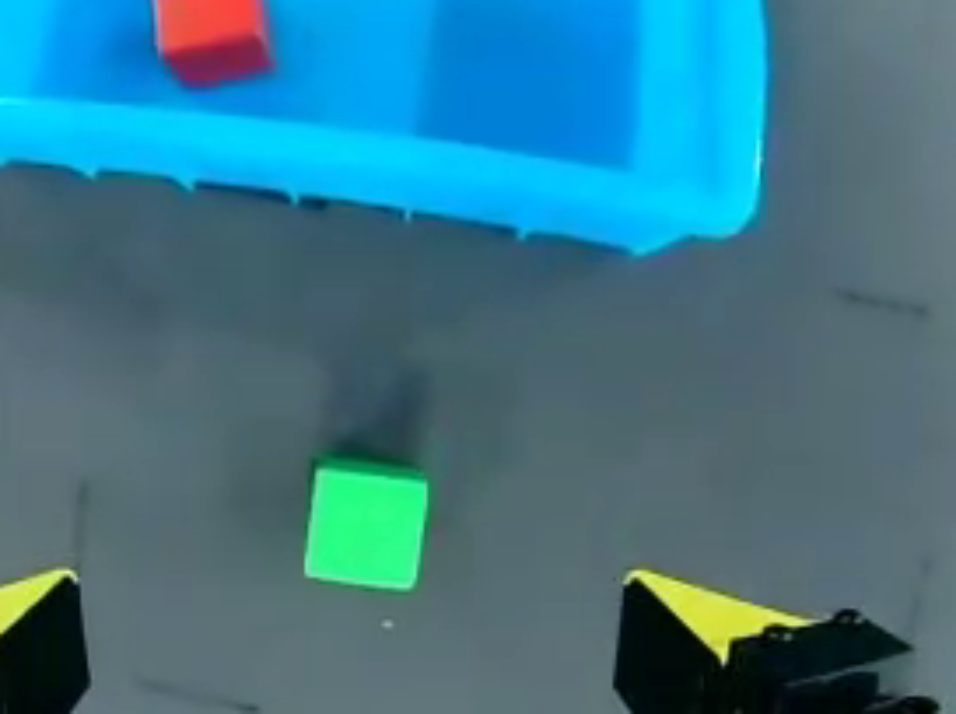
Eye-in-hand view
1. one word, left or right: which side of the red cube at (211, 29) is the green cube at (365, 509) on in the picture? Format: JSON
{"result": "right"}
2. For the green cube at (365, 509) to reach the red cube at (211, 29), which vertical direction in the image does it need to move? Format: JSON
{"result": "up"}
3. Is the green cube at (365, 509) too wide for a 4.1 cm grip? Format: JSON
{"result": false}
